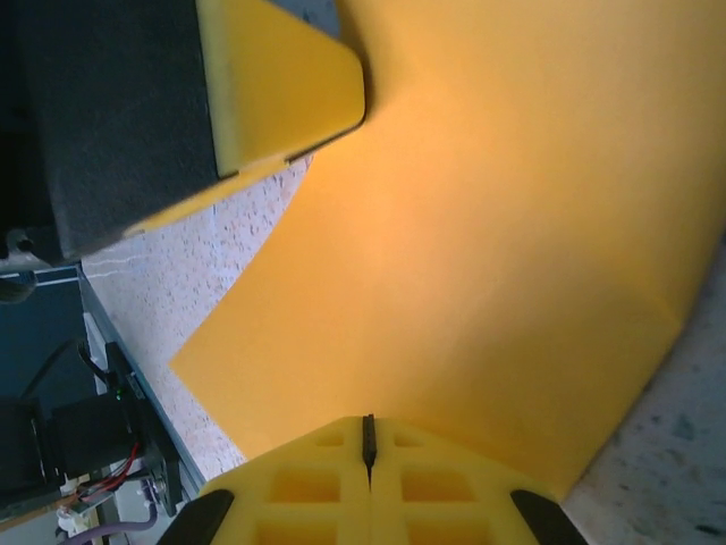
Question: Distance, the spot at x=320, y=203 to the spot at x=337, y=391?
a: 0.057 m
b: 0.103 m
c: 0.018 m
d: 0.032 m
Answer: a: 0.057 m

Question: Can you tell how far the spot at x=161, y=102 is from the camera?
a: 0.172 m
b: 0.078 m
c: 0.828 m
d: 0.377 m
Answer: b: 0.078 m

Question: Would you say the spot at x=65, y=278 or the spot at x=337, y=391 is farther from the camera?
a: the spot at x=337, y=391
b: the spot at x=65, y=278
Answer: b: the spot at x=65, y=278

